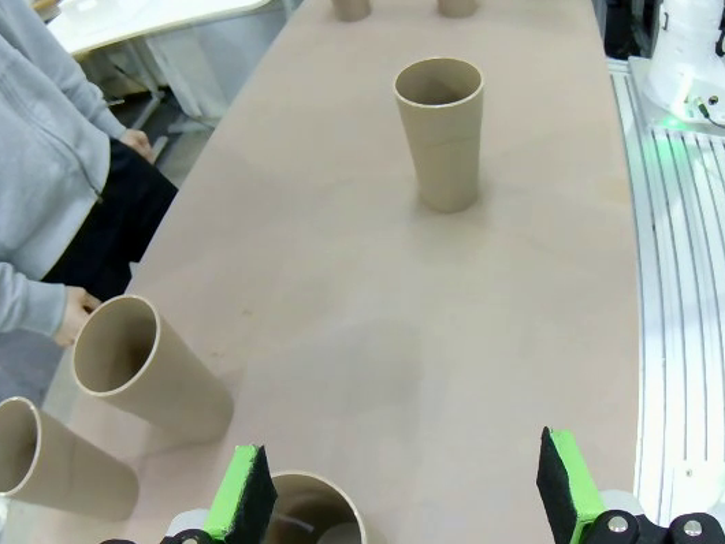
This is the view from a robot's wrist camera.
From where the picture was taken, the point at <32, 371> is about 170.9 centimetres away.
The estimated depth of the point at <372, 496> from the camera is 39.8 centimetres.
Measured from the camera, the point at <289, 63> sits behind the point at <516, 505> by 45.5 centimetres.
